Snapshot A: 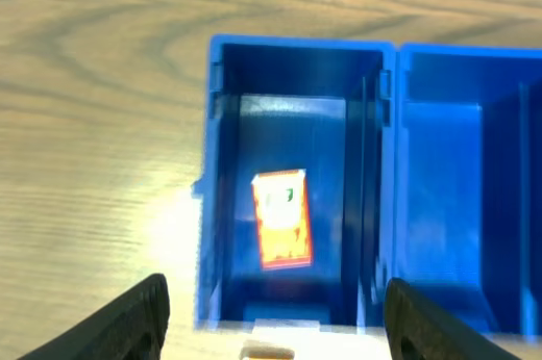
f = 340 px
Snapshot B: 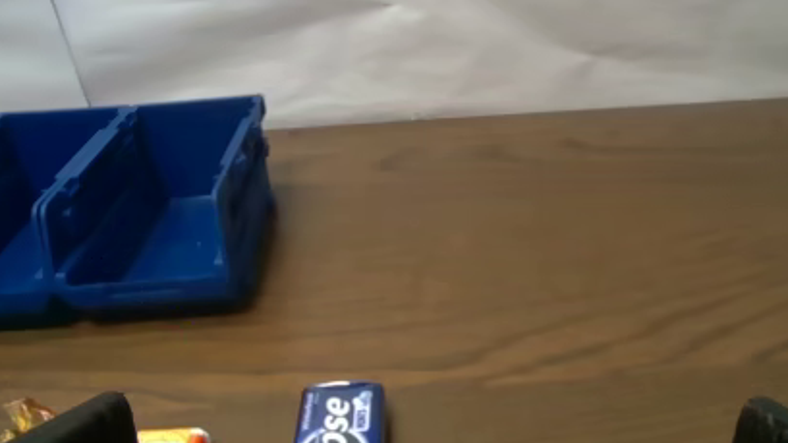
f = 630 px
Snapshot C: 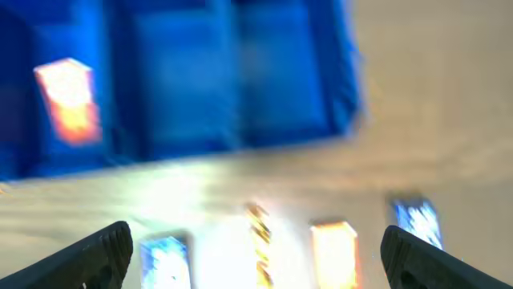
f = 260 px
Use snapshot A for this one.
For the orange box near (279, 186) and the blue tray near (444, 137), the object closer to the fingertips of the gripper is the orange box.
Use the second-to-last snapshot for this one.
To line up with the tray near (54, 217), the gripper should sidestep left.
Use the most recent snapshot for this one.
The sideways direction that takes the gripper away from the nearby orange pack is left.
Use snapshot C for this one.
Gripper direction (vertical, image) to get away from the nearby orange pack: up.
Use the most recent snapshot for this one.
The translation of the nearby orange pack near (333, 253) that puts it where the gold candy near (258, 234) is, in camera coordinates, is 7.7 centimetres to the left, 2.1 centimetres up and 0.1 centimetres back.
